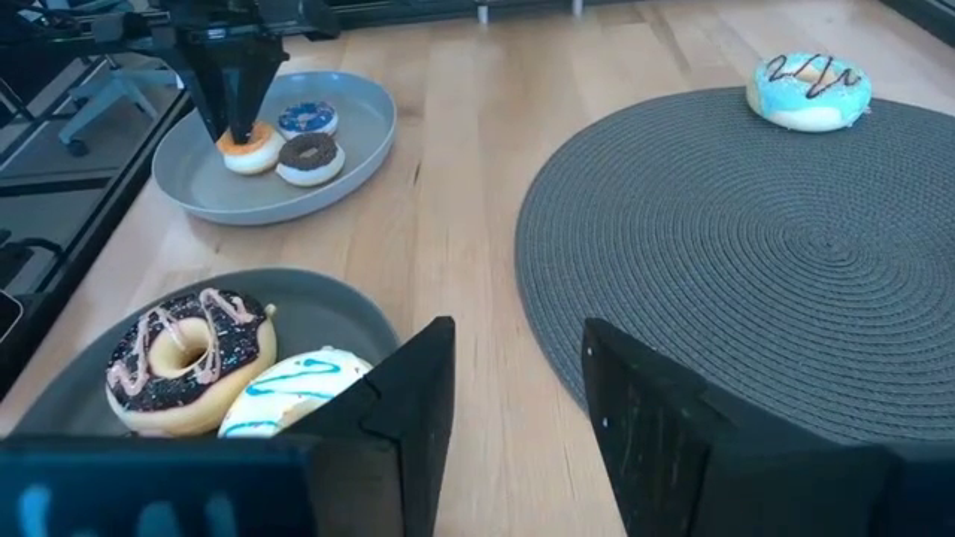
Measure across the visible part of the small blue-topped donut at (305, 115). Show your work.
Physical span ~ 4.7 cm
Opposite edges: (279, 123), (336, 115)
Span in the image = sqrt((336 - 279)**2 + (123 - 115)**2) = 58 px
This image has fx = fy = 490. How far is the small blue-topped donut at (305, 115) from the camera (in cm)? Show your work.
Distance = focal length * physical span / span in the image = 490 * 4.7 / 58 = 39.7 cm
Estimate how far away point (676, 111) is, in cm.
39.6
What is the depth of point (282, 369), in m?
0.229
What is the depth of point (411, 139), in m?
0.405
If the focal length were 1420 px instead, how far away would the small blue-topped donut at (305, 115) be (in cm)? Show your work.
Distance = focal length * physical span / span in the image = 1420 * 4.7 / 58 = 115.1 cm
